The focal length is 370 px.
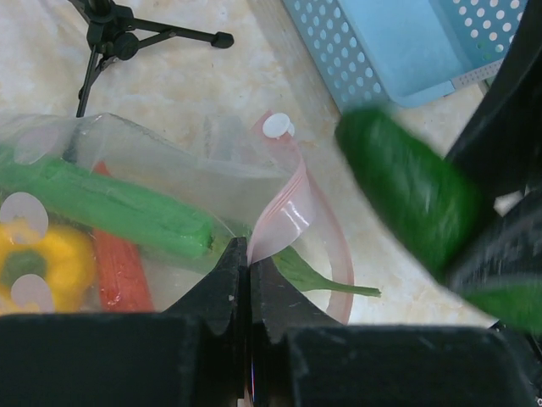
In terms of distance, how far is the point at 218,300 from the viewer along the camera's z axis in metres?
0.086

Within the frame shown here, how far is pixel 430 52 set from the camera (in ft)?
1.419

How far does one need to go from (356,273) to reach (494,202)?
8.36 inches

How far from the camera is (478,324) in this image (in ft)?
1.281

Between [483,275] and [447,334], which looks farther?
[483,275]

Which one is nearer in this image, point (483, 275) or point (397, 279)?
point (483, 275)

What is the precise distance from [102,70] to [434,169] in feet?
0.928

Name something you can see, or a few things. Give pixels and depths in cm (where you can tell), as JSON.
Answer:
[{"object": "light green cucumber", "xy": [102, 203]}, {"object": "orange carrot", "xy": [121, 271]}, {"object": "pink zipper", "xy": [289, 208], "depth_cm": 14.4}, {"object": "clear zip-top bag", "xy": [163, 161]}, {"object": "yellow pepper", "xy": [56, 259], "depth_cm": 23.1}]

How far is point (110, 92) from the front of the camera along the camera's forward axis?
1.053ft

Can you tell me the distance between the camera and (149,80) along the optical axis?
334mm

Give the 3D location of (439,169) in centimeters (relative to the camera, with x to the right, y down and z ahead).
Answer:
(6.7, -1.4, 15.0)

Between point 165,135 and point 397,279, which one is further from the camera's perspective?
point 397,279

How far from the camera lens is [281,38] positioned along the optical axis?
15.03 inches

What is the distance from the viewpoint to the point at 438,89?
0.316m

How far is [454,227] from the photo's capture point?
15.2 centimetres

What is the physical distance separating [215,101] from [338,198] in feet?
0.503

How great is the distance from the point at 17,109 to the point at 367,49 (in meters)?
0.299

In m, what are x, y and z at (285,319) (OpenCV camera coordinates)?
(0.003, 0.024, 0.077)
